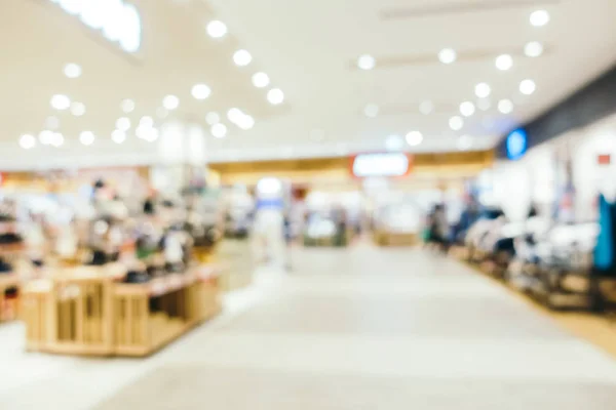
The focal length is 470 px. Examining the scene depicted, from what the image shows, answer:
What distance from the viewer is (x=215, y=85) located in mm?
6855

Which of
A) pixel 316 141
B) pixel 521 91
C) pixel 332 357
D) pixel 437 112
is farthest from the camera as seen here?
pixel 316 141

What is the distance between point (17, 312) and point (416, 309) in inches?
212

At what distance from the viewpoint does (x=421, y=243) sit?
20203 mm

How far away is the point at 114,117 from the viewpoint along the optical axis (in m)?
9.07

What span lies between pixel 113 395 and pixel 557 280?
575 centimetres

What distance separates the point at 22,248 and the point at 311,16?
5600mm

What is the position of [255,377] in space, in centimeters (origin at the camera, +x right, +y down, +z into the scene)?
(-44, 143, 389)

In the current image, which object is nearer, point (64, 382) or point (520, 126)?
point (64, 382)

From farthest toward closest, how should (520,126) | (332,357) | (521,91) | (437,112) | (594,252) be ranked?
(520,126), (437,112), (521,91), (594,252), (332,357)

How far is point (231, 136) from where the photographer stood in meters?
12.0

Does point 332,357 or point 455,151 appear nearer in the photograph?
point 332,357

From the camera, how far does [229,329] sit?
216 inches

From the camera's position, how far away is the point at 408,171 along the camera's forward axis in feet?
45.5

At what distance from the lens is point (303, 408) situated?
3.27 meters

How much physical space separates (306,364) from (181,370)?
1.09m

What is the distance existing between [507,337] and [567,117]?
517 centimetres

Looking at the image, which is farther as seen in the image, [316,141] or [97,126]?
[316,141]

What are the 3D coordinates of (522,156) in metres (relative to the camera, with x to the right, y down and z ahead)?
(5.07, -1.15, 11.13)

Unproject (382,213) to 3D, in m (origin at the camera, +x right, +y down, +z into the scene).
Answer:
(3.37, 0.39, 21.28)

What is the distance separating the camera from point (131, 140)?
12164 mm

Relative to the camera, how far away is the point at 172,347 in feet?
15.9

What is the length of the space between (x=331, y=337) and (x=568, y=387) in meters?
2.29
